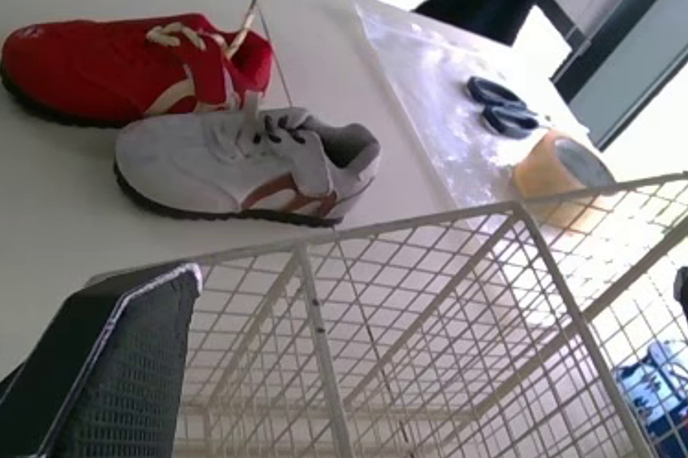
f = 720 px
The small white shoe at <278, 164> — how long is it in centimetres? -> I'd guess 16.1 centimetres.
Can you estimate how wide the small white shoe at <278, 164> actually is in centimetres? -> Somewhere near 6.9 centimetres.
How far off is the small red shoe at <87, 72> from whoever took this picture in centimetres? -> 41.9 centimetres or so.
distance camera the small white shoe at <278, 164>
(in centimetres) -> Depth: 43.2 centimetres.
